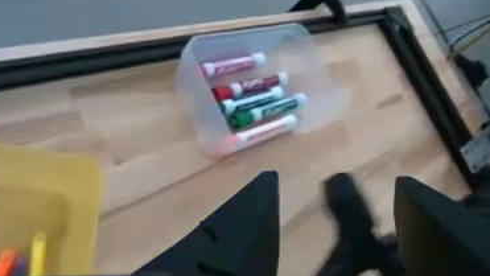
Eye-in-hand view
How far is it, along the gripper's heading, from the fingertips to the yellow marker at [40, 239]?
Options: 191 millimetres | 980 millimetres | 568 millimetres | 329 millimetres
191 millimetres
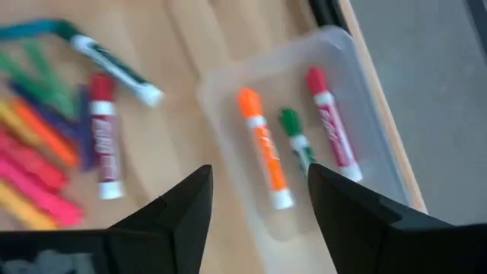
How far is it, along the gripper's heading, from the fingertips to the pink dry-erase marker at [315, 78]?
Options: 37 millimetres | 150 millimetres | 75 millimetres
150 millimetres
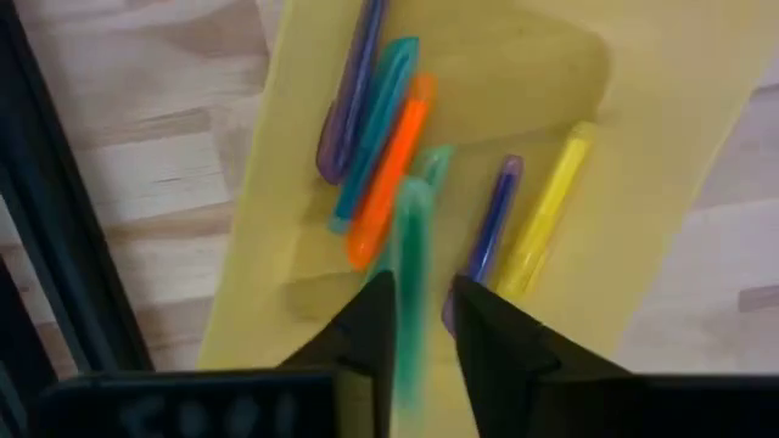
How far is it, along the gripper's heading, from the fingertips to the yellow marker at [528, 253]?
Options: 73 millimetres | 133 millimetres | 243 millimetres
73 millimetres
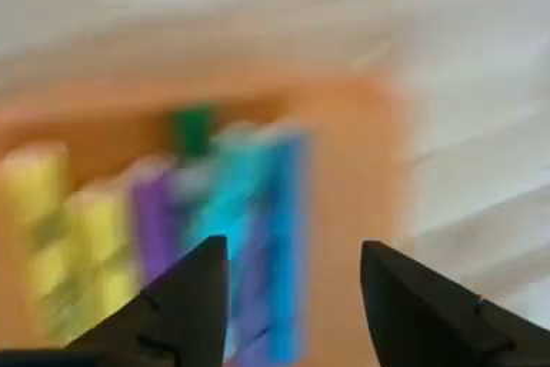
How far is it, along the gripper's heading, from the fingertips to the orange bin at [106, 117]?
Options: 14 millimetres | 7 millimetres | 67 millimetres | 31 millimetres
67 millimetres
